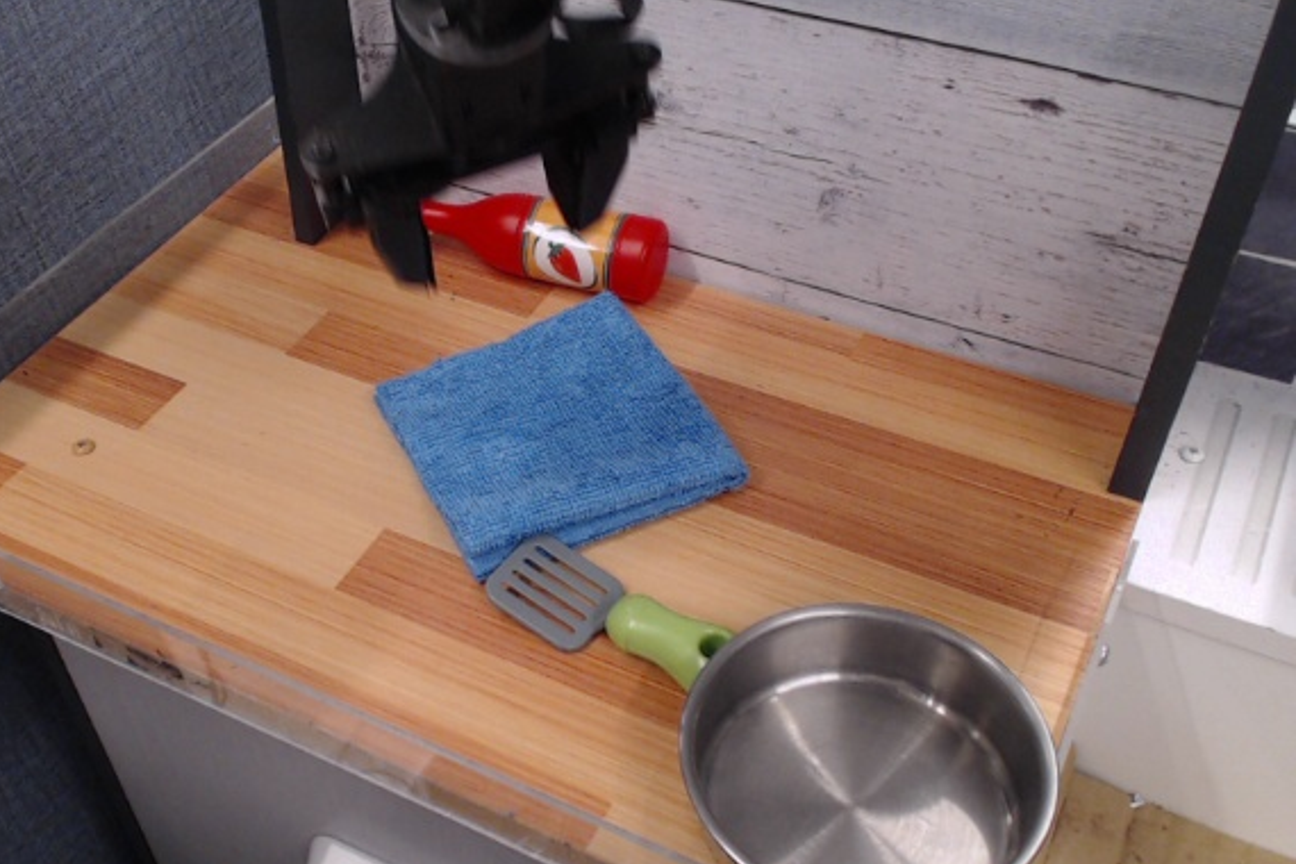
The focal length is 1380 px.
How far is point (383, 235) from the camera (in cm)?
39.5
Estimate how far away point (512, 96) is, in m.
0.367
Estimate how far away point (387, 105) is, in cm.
38.0
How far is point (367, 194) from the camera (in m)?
0.386
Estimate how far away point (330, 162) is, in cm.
37.3
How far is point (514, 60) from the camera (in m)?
0.353
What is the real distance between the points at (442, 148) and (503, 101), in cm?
2.2
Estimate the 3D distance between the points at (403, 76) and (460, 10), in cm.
5.6
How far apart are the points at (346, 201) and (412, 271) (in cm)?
3.8
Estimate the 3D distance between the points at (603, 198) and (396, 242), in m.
0.071
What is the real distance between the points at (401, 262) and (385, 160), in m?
0.045
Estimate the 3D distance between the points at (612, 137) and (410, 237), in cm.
6.5
